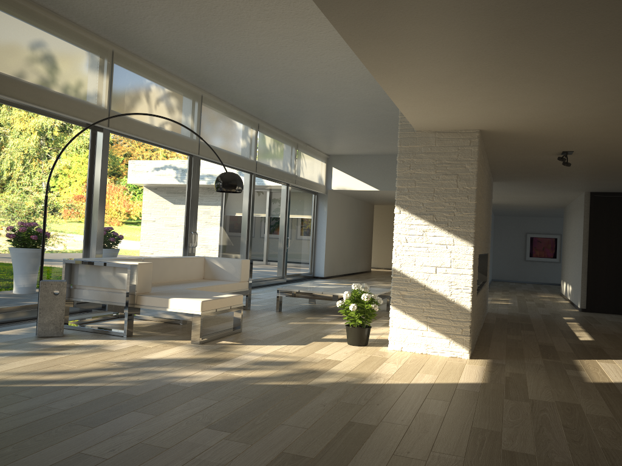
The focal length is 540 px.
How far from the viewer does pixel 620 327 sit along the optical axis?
23.2 feet

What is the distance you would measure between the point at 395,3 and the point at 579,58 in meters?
1.17

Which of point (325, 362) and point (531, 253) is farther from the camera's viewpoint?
point (531, 253)

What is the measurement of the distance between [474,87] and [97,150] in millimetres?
4352

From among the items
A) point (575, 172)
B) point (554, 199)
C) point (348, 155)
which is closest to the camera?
point (575, 172)

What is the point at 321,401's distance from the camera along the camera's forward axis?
314cm

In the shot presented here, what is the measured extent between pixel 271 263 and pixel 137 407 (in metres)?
7.91

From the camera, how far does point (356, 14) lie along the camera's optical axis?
2407 millimetres

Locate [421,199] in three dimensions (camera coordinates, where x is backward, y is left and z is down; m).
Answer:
(-4.73, -0.97, -0.24)

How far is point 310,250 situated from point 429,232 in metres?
8.47

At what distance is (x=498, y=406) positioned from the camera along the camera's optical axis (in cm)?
321

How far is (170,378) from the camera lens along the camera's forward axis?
3.46 meters

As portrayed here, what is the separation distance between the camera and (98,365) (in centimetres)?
371

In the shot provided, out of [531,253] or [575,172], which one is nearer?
[575,172]

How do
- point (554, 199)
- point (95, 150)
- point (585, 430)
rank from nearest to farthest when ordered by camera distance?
point (585, 430) < point (95, 150) < point (554, 199)

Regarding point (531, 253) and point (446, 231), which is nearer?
point (446, 231)

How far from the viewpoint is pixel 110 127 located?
611cm

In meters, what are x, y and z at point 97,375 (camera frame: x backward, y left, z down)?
(-3.44, 1.36, 0.96)

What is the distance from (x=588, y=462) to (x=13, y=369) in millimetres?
3363

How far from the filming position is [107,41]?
19.7ft

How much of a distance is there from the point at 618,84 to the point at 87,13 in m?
4.70

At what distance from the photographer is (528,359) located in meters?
4.67

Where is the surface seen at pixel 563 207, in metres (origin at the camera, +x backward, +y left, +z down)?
(-12.07, -5.66, -0.41)
